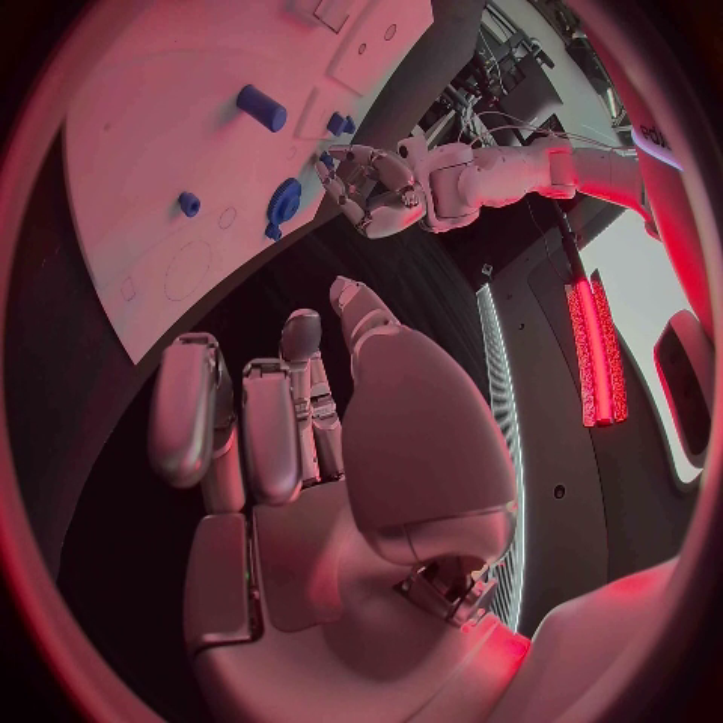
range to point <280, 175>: 20.2 centimetres
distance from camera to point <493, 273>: 270.1 centimetres
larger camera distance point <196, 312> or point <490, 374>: point <490, 374>
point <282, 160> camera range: 18.4 centimetres
